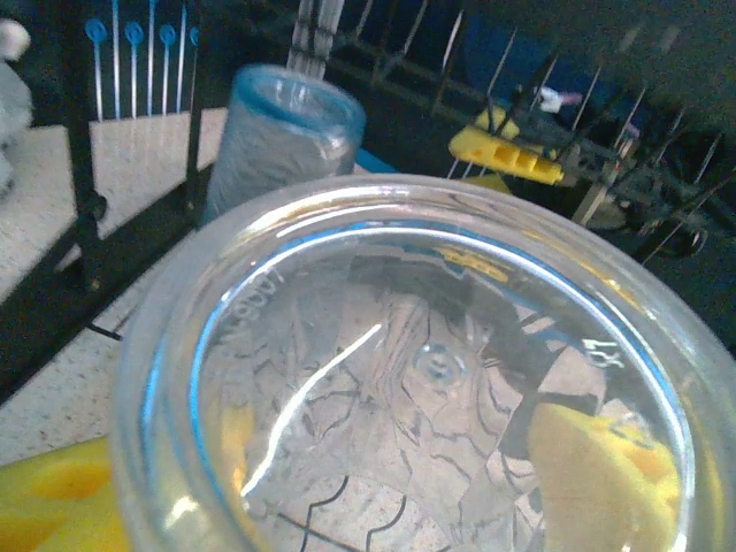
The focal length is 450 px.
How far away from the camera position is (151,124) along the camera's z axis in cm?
48.0

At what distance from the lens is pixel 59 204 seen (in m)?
0.341

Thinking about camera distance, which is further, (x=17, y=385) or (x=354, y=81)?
(x=354, y=81)

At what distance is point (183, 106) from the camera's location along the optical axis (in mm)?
523

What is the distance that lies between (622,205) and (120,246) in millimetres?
324

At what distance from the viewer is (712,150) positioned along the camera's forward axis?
29.1 centimetres

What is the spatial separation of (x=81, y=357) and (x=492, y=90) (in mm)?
488

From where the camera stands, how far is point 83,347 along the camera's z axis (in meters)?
0.256

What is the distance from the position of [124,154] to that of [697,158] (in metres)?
0.468

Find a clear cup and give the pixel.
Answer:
[437,368]

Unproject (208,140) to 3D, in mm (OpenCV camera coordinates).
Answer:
(-177, -149, 495)

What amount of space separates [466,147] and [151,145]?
338 millimetres

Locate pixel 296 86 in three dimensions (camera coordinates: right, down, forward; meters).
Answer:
(-0.036, -0.095, 0.225)

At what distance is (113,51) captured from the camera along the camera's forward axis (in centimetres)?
42.4

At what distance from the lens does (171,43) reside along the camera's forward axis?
46.7 centimetres

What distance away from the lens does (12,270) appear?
0.281 meters

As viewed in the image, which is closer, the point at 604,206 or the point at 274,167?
the point at 274,167

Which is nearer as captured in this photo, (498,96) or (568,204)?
(568,204)
